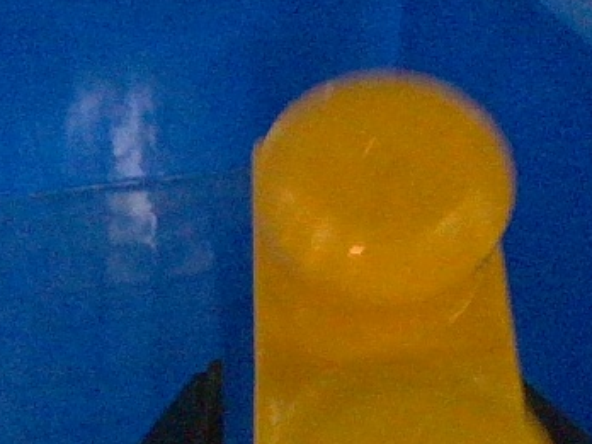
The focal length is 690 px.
### Distance of the orange-yellow block at x=383, y=383 from the gripper fingertips, in cm?
About 2.8cm

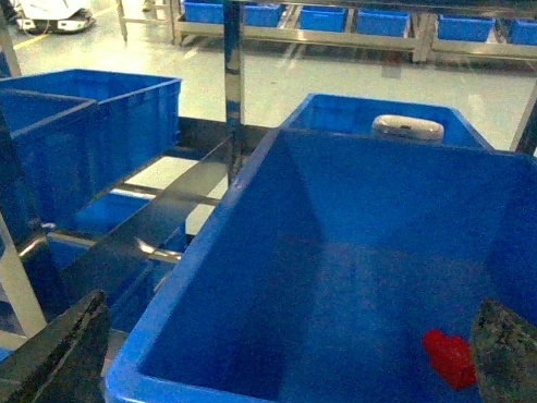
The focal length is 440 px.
### Distance of the small red block at x=450, y=357 from the gripper fingertips, in cm?
About 39.0cm

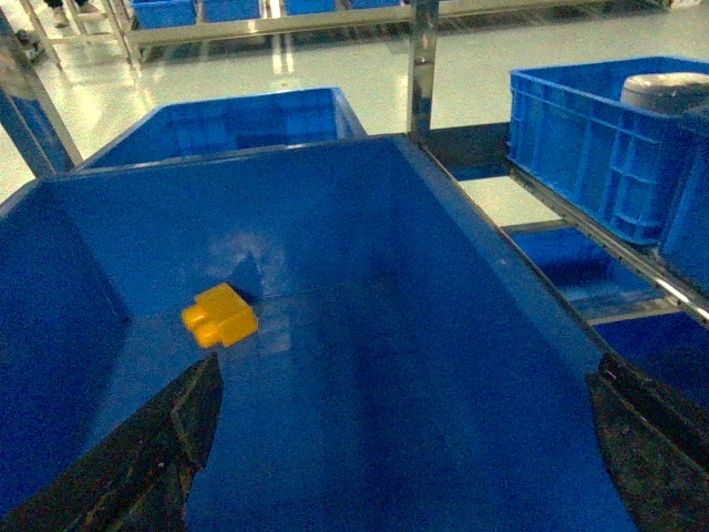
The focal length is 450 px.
### Distance of the orange-yellow block at x=219, y=316 from the gripper fingertips, in cm?
About 37.2cm

